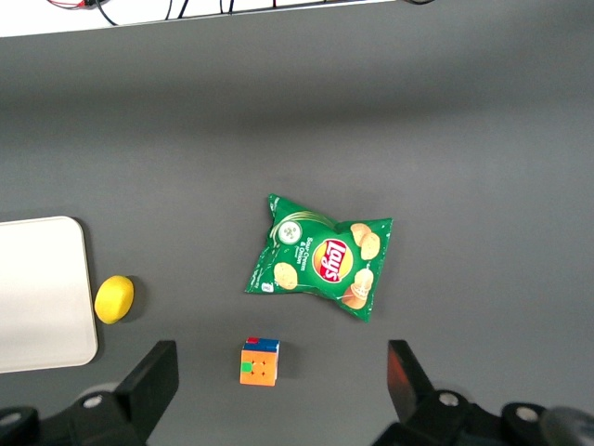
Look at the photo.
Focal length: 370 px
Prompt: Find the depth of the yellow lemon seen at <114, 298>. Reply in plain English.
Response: Its depth is about 585 millimetres.

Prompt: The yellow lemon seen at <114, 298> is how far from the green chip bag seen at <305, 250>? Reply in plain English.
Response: About 314 millimetres, straight-line.

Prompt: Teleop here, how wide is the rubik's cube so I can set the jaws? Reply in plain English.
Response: I'd estimate 54 millimetres.

